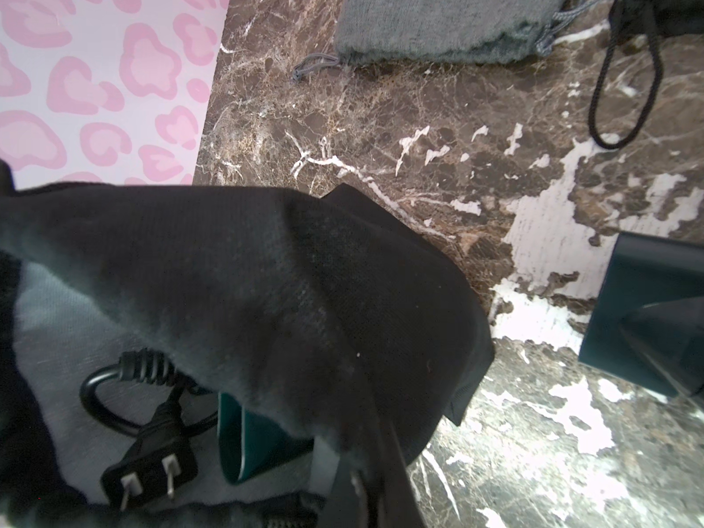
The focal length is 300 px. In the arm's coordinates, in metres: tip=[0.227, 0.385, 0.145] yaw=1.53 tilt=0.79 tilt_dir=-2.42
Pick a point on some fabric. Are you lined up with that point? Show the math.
Fabric: pixel (462, 30)
Going straight down, the gripper lands at: (473, 360)
Gap right in the image ≈ -0.004 m
Gap up in the image ≈ 0.214 m
Image right, in the arm's axes = (cos(yaw), sin(yaw)) = (cos(1.53), sin(1.53)) = (0.041, 0.999)
Image up, in the arm's axes = (-sin(yaw), cos(yaw)) = (-0.999, 0.041)
Move = gap right * image right + gap up * image up = -0.004 * (0.041, 0.999) + 0.214 * (-0.999, 0.041) = (-0.214, 0.005) m
New position = tip + move = (0.227, 0.385) + (-0.214, 0.005) = (0.013, 0.390) m
Length of the move = sqrt((-0.214)^2 + 0.005^2) = 0.214 m
Lined up (within 0.02 m)? 0.214 >= 0.02, so no
